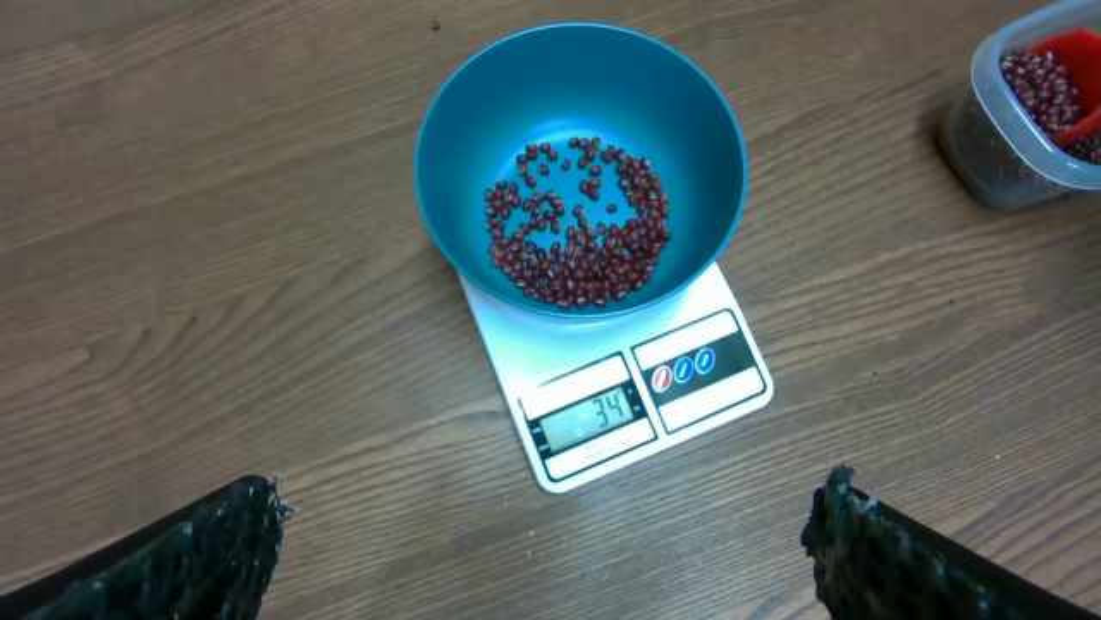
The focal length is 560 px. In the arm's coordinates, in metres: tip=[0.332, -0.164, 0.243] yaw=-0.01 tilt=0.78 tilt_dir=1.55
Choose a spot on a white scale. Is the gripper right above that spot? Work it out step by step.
White scale: at (621, 384)
Going straight down, the gripper lands at: (544, 501)
Error right in the picture ≈ 0.045 m
Error up in the picture ≈ 0.066 m
Picture right, in the arm's axes = (cos(yaw), sin(yaw)) = (cos(-0.01), sin(-0.01)) = (1.000, -0.010)
Picture up, in the arm's axes = (-sin(yaw), cos(yaw)) = (0.010, 1.000)
Move = error right * picture right + error up * picture up = 0.045 * (1.000, -0.010) + 0.066 * (0.010, 1.000) = (0.046, 0.066) m
Target = tip + move = (0.332, -0.164) + (0.046, 0.066) = (0.378, -0.098) m
Length of the move = sqrt(0.046^2 + 0.066^2) = 0.080 m
Lined up (within 0.02 m)? 0.080 >= 0.02, so no
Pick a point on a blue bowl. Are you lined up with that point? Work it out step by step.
Blue bowl: at (587, 80)
Going straight down, the gripper lands at: (544, 501)
Error right in the picture ≈ 0.023 m
Error up in the picture ≈ 0.236 m
Picture right, in the arm's axes = (cos(yaw), sin(yaw)) = (cos(-0.01), sin(-0.01)) = (1.000, -0.010)
Picture up, in the arm's axes = (-sin(yaw), cos(yaw)) = (0.010, 1.000)
Move = error right * picture right + error up * picture up = 0.023 * (1.000, -0.010) + 0.236 * (0.010, 1.000) = (0.025, 0.236) m
Target = tip + move = (0.332, -0.164) + (0.025, 0.236) = (0.357, 0.072) m
Length of the move = sqrt(0.025^2 + 0.236^2) = 0.237 m
Lined up (within 0.02 m)? 0.237 >= 0.02, so no
